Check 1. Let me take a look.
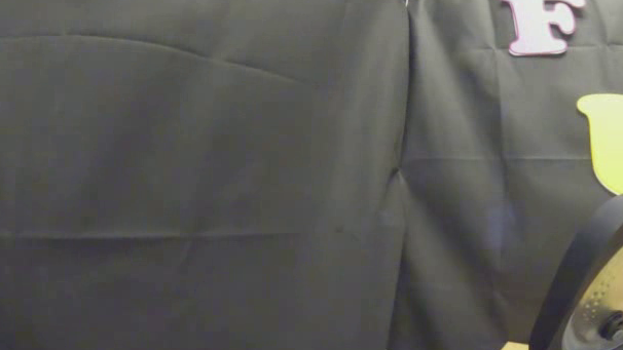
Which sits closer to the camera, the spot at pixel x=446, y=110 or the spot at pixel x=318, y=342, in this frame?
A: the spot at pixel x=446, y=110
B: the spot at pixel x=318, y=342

B

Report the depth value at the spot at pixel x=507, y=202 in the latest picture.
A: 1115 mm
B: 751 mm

B

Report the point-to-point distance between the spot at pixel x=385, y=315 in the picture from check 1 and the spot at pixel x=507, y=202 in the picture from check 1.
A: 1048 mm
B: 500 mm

B

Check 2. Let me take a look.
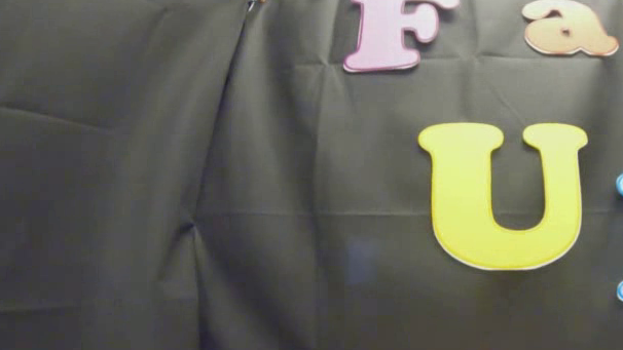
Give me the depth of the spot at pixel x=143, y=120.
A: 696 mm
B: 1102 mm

A

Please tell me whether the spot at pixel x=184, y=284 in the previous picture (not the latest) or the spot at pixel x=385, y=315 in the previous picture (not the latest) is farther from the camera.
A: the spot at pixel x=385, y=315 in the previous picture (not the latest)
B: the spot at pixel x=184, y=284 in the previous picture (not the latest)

A

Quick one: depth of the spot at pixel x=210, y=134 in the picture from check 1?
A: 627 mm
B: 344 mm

A

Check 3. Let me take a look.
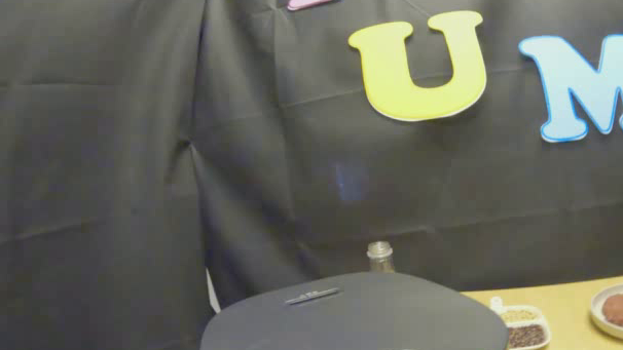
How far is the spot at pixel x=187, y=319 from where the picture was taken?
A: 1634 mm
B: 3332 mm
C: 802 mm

C

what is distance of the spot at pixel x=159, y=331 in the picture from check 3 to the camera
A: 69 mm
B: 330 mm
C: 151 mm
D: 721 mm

D

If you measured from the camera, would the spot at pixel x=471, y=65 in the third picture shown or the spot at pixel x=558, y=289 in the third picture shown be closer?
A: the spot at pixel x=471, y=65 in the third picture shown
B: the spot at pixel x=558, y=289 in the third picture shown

B

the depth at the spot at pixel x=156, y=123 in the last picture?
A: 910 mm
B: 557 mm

A

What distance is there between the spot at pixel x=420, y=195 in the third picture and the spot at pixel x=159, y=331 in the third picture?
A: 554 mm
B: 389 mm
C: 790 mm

C

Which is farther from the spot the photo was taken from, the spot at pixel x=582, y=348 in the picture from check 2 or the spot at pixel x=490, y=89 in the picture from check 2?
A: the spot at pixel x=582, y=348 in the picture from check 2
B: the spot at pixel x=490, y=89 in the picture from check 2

B

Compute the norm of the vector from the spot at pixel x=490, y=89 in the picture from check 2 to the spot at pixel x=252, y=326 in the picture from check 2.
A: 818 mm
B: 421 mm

A

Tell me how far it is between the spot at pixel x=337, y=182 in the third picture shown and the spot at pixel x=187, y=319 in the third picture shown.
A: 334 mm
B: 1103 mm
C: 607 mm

C

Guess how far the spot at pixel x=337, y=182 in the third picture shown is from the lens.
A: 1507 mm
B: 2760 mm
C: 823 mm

C

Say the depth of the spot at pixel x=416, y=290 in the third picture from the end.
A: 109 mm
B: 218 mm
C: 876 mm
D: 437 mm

C

